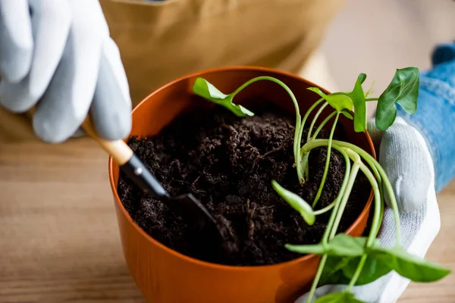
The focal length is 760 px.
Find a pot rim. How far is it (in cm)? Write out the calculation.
Position in the image: (208, 263)
Edges: (111, 158), (368, 210)
Size in the image = √((368 - 111)² + (210 - 158)²) = 262 px
Actual size ≈ 16.5 cm
Depth = focal length × actual size / size in the image = 760 × 16.5 / 262 = 47.9 cm
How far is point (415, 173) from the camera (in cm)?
56.7
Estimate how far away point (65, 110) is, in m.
0.486
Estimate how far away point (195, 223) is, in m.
0.521
